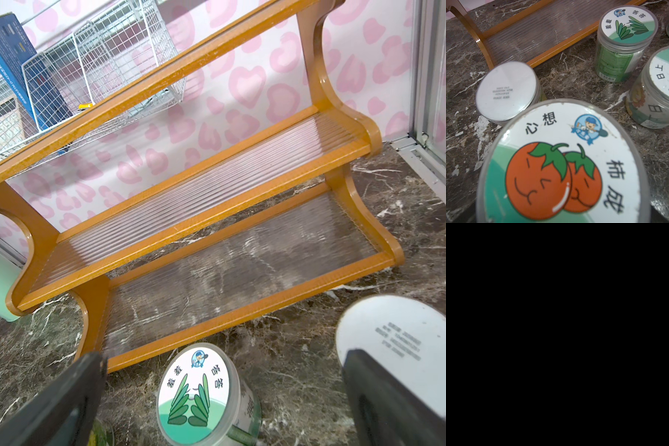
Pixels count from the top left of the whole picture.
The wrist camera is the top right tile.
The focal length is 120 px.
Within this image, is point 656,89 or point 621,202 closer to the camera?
point 621,202

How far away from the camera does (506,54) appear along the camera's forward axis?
325mm

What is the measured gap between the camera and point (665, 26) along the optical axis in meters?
0.277

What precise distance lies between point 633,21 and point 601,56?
2.44 inches

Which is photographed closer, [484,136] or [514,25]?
[484,136]

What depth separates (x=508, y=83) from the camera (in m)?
0.166

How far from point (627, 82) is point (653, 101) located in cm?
9.8

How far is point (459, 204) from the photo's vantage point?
21.9cm

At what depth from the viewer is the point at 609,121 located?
0.066 meters

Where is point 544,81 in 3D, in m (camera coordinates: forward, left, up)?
(0.279, 0.030, 0.062)

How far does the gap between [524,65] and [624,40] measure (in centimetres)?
14.5

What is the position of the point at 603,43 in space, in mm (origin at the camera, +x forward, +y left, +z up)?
(194, -72, 100)

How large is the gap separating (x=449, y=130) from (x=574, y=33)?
1.167 ft

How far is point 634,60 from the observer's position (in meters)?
0.198

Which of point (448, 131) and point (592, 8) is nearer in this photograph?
point (448, 131)

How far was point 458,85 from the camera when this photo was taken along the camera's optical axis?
323 millimetres

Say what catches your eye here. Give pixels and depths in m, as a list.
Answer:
- tomato-lid jar (560,164): 0.058 m

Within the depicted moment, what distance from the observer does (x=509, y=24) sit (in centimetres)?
35.0
